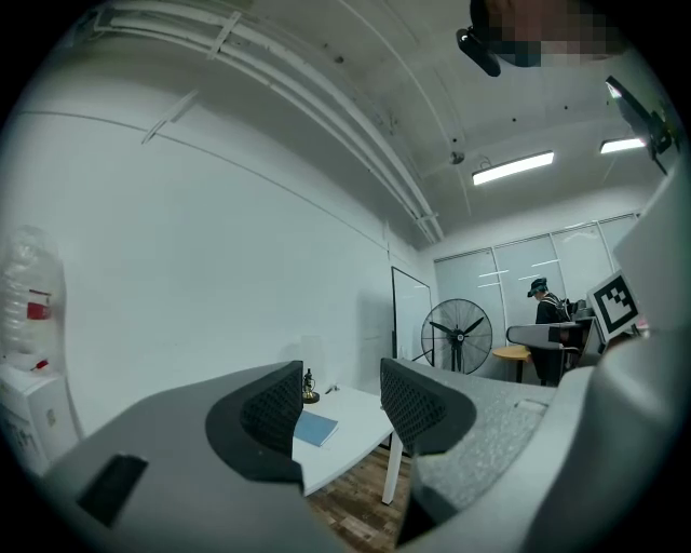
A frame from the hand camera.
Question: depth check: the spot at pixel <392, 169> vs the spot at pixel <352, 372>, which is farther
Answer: the spot at pixel <392, 169>

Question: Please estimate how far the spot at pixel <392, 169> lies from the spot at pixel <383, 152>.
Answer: 0.27 m

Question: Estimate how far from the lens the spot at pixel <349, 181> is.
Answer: 1.84 m

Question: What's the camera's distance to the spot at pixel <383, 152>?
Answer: 1.43 m

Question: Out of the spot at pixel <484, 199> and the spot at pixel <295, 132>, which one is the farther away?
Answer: the spot at pixel <484, 199>

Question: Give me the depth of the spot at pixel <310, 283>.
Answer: 1.16 m

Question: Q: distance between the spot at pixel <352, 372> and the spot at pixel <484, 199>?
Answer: 3.87 m

